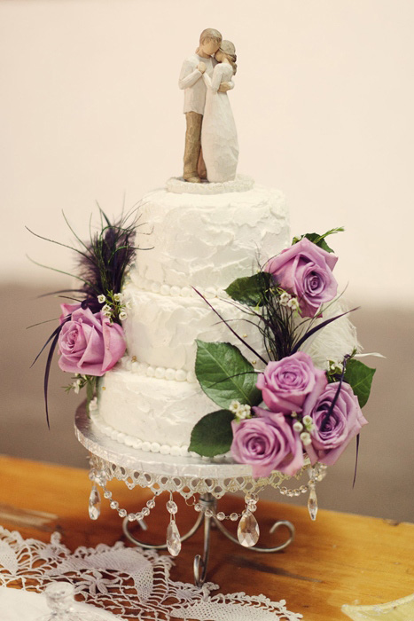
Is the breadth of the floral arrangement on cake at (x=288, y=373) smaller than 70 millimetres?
nope
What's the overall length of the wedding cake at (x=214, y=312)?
424 millimetres
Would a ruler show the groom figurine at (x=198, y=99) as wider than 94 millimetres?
nope
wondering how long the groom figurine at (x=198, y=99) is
152 millimetres
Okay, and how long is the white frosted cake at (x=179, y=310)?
275 millimetres
